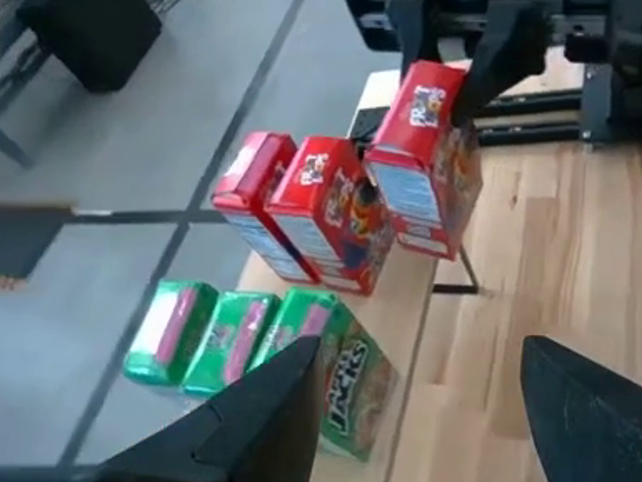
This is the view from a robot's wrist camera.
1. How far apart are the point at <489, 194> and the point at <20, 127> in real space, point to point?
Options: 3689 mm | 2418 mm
3689 mm
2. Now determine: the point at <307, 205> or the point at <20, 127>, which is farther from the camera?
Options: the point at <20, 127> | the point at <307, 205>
the point at <20, 127>
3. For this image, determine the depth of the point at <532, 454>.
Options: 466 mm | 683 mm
466 mm
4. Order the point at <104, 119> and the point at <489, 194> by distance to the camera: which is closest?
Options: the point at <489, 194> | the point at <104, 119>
the point at <489, 194>
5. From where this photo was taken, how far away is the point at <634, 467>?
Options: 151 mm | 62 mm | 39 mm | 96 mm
62 mm
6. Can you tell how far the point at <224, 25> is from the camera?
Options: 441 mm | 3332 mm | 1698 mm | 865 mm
3332 mm
